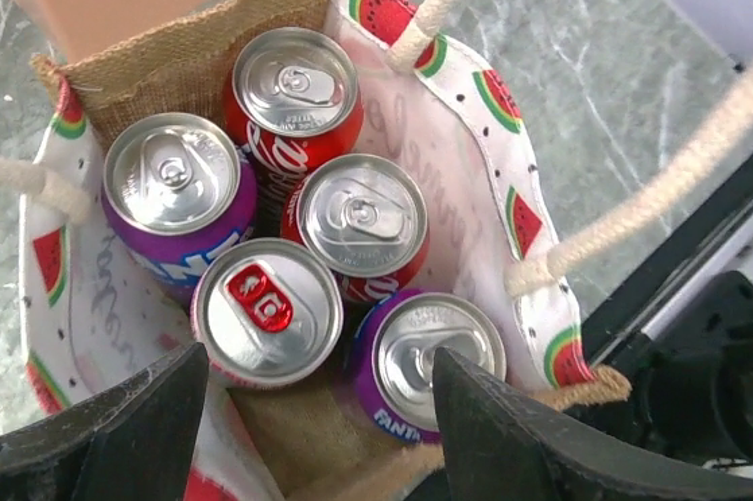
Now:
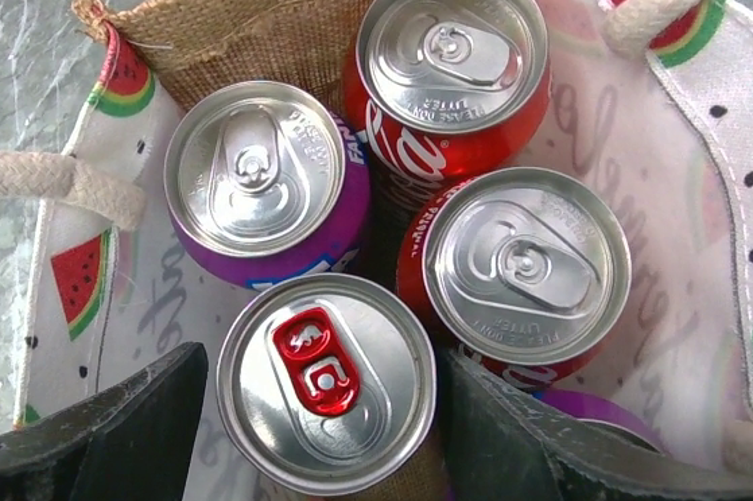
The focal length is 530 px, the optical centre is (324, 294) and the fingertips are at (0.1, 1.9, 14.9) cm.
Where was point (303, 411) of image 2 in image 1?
[258, 332]
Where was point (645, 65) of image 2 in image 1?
[415, 78]
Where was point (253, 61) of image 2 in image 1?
[150, 103]
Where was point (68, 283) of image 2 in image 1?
[44, 262]
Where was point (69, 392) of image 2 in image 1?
[54, 348]
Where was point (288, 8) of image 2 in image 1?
[178, 64]
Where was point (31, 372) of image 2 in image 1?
[30, 327]
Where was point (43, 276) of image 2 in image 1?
[29, 254]
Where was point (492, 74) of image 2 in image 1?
[326, 96]
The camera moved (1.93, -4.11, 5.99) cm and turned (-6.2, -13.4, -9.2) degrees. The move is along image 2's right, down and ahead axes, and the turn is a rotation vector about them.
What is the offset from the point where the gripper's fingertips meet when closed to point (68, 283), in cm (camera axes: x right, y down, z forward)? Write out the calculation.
In image 1: (44, 262)
Lens distortion: small
Without the rotation = (44, 262) rotated by (6.2, 13.4, 9.2) degrees = (196, 177)
Parallax in x = 196 - 68 = 128 px
Pixels from centre = 196 - 324 = -128 px
Depth = (focal length * move right - pixels from centre * move ahead) / parallax = (530 * 1.93 - (-128) * 5.99) / 128 = (1022.9 - (-766.72)) / 128 = 1789.62 / 128 = 14.0 cm
Right of the camera = (x - centre x) * depth / focal length = (68 - 324) * 14.0 / 530 = -6.8 cm
Down from the camera = (y - centre y) * depth / focal length = (283 - 294) * 14.0 / 530 = -0.3 cm
From the fingertips = (right, down, depth) - fingertips = (-6.8, -0.3, 14.0) - (0.1, 1.9, 14.9) = (-6.9, -2.2, -0.9) cm
Between the fingers? no
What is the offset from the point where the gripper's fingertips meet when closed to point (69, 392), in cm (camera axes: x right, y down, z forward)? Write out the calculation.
In image 1: (54, 348)
Lens distortion: small
Without the rotation = (54, 348) rotated by (6.2, 13.4, 9.2) degrees = (195, 258)
Parallax in y = 258 - 392 = -134 px
Pixels from centre = 258 - 294 = -36 px
Depth = (focal length * move down - pixels from centre * move ahead) / parallax = (530 * (-4.11) - (-36) * 5.99) / (-134) = (-2178.3 - (-215.64)) / (-134) = -1962.66 / (-134) = 14.6 cm
Right of the camera = (x - centre x) * depth / focal length = (69 - 324) * 14.6 / 530 = -7.0 cm
Down from the camera = (y - centre y) * depth / focal length = (392 - 294) * 14.6 / 530 = 2.7 cm
From the fingertips = (right, down, depth) - fingertips = (-7.0, 2.7, 14.6) - (0.1, 1.9, 14.9) = (-7.1, 0.8, -0.3) cm
Between the fingers? no
